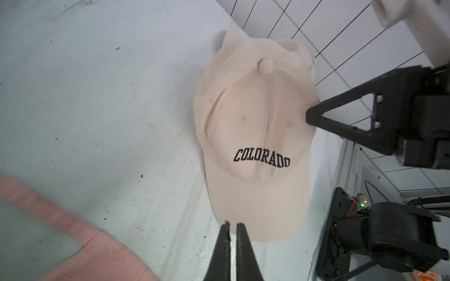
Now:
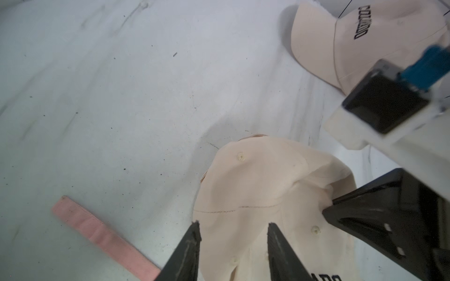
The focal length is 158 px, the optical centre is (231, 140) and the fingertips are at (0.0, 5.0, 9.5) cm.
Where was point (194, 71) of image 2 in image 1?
[135, 64]
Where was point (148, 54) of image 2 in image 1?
[90, 43]
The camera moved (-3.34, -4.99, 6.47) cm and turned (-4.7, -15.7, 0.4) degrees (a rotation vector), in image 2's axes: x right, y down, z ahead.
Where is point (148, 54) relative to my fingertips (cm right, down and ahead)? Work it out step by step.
Match in image 1: (90, 43)
Lens distortion: small, but non-square pixels can throw off triangulation
Estimated depth: about 22.3 cm
Right of the camera: about -11.7 cm
Down from the camera: about -11.5 cm
Offset = (right, down, depth) - fingertips = (-11.7, -11.5, 22.3) - (0.0, 5.0, 9.5) = (-11.7, -16.5, 12.8) cm
If I closed now, would that point be between the fingertips? no
